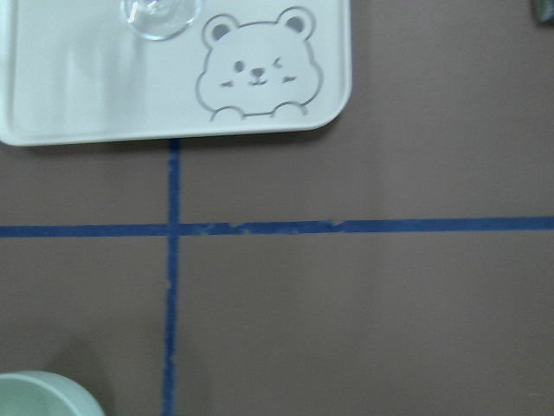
Query: In this picture, how far from the camera is the spot at pixel (x=320, y=148)? Measure in cm.
Result: approx. 32.6 cm
Query: Let me know the depth of the spot at pixel (x=291, y=316). Measure in cm.
Result: approx. 31.8 cm
Query: what's the real distance the spot at pixel (x=320, y=148) to the spot at pixel (x=291, y=316)
Measure in cm.
Result: approx. 13.7 cm
Query: 16 cm — is the spot at pixel (x=196, y=364) closer than that to the camera?
Result: no
Query: Camera distance of the spot at pixel (x=14, y=258)? Measure in cm.
Result: approx. 34.7 cm
